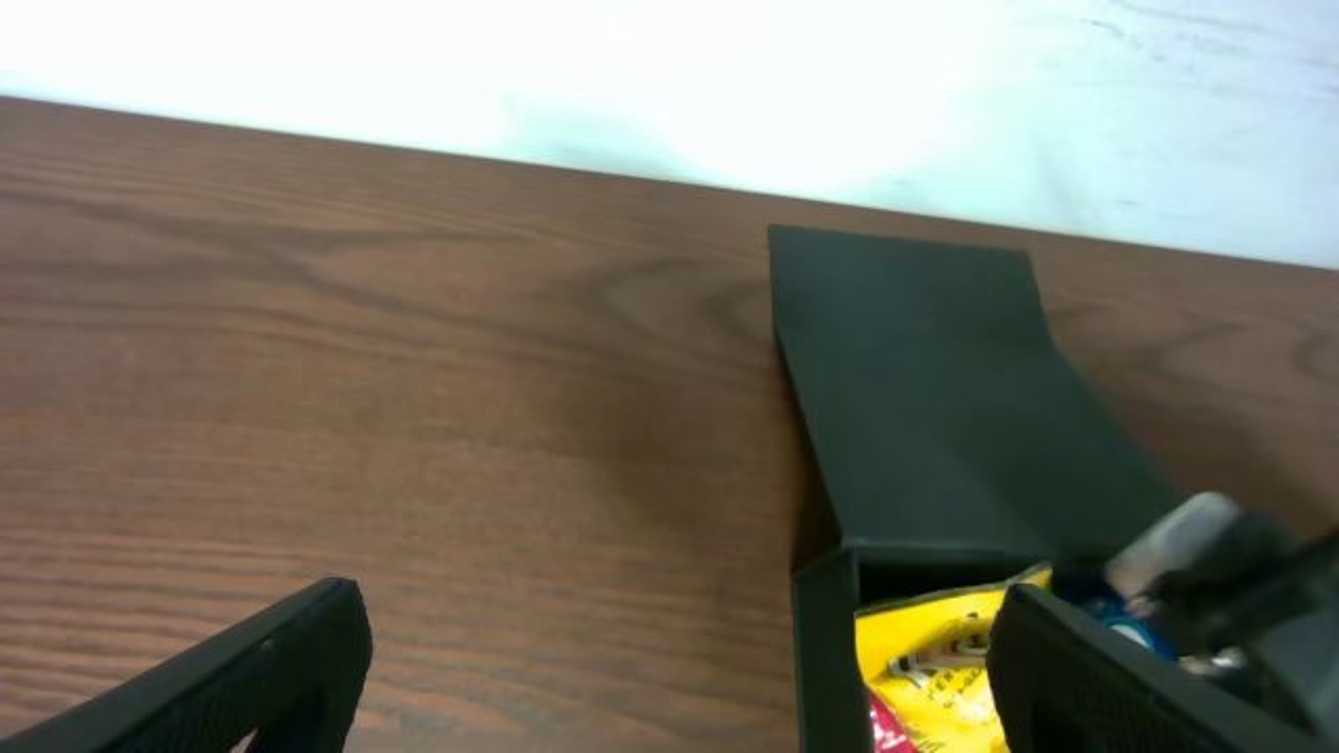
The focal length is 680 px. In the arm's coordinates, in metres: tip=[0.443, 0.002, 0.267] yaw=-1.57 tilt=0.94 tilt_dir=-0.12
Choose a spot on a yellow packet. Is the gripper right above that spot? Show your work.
Yellow packet: pixel (923, 636)
Where the gripper would land: (584, 696)
Gap right in the image ≈ 0.140 m
Gap up in the image ≈ 0.022 m
Image right, in the arm's axes = (cos(yaw), sin(yaw)) = (cos(-1.57), sin(-1.57)) = (0.001, -1.000)
Image up, in the arm's axes = (-sin(yaw), cos(yaw)) = (1.000, 0.001)
Move = gap right × image right + gap up × image up = 0.140 × (0.001, -1.000) + 0.022 × (1.000, 0.001) = (0.022, -0.140) m
Goal = tip + move = (0.443, 0.002) + (0.022, -0.140) = (0.465, -0.138) m
Length of the move = √(0.022² + (-0.140)²) = 0.142 m
Lined up (within 0.02 m)? 0.142 ≥ 0.02, so no
